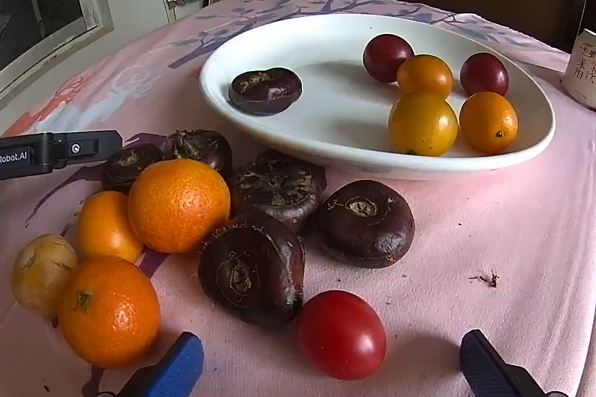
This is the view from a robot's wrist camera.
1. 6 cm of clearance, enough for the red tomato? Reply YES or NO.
YES.
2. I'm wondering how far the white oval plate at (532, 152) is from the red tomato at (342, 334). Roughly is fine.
Approximately 13 cm.
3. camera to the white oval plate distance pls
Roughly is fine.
Approximately 13 cm.
